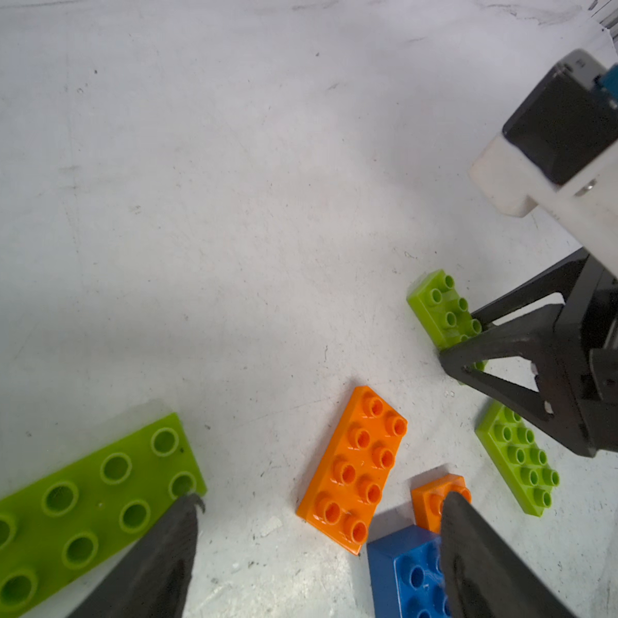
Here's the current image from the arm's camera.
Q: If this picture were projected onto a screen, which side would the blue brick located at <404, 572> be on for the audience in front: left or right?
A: right
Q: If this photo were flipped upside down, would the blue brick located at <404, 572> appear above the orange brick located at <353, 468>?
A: yes
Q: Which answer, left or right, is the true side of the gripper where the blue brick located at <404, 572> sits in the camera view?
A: right
